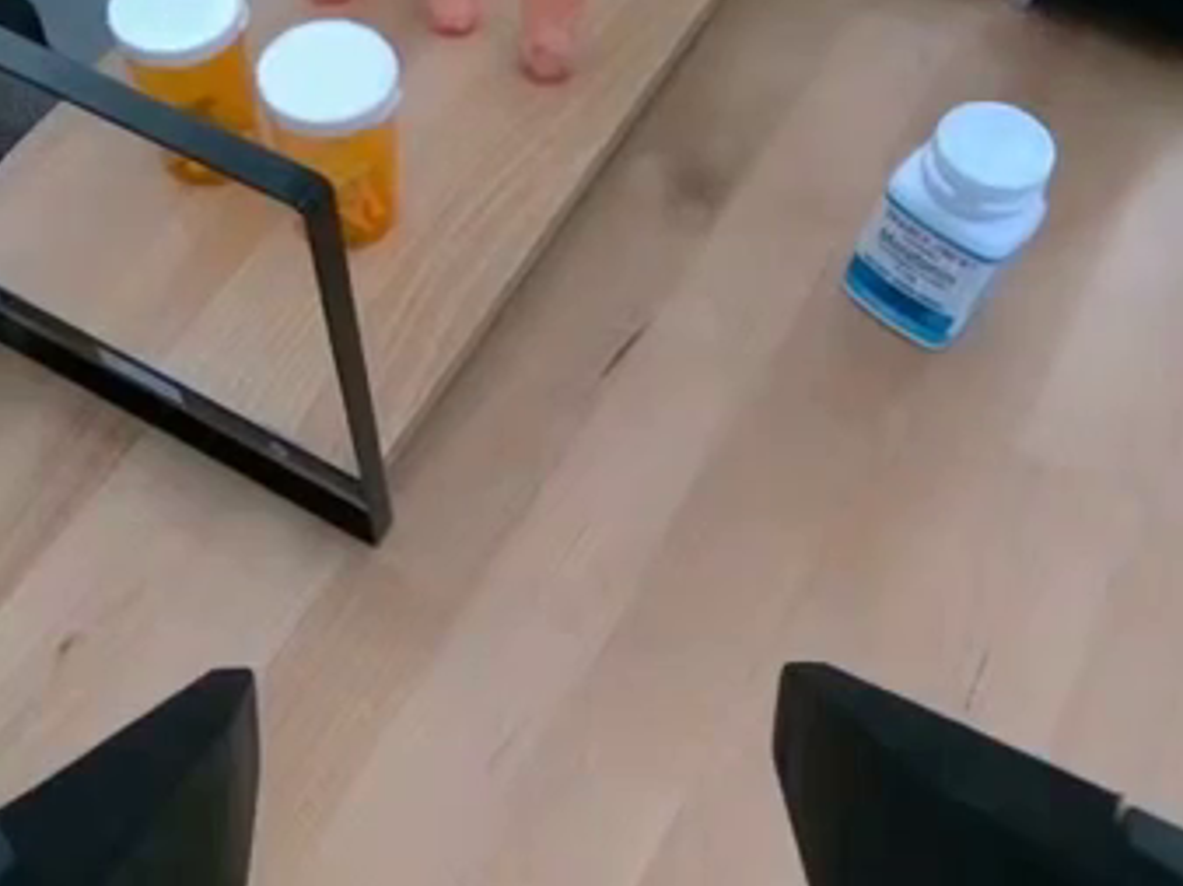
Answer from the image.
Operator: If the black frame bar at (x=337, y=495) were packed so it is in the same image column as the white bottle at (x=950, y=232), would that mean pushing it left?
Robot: no
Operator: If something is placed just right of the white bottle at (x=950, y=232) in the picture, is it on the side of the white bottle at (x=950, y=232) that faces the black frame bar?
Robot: no
